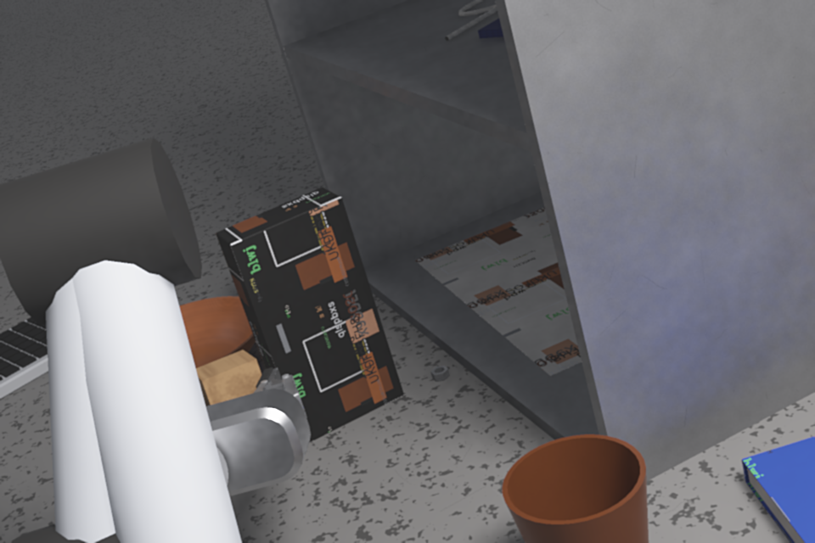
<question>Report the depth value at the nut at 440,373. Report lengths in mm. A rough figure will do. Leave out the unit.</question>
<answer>921</answer>
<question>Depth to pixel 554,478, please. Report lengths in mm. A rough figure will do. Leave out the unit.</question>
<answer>664</answer>
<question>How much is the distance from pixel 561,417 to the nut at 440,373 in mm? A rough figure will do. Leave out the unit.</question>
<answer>141</answer>
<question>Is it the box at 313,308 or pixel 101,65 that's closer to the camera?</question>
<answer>box at 313,308</answer>
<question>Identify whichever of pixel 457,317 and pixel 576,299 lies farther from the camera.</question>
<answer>pixel 457,317</answer>
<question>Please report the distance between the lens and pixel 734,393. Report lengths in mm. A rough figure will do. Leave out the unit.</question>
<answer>746</answer>
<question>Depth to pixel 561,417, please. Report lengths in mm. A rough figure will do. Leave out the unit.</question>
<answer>809</answer>
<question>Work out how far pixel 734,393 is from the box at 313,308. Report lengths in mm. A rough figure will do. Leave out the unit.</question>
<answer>312</answer>
